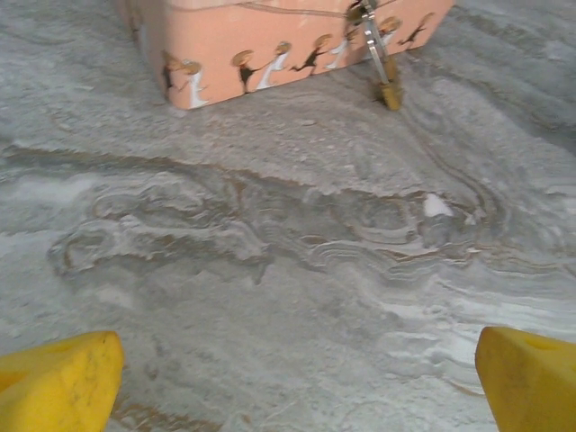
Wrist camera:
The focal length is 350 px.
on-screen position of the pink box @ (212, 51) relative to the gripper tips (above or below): above
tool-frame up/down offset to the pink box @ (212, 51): up by 70 millimeters
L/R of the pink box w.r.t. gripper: left
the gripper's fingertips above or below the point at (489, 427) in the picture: above
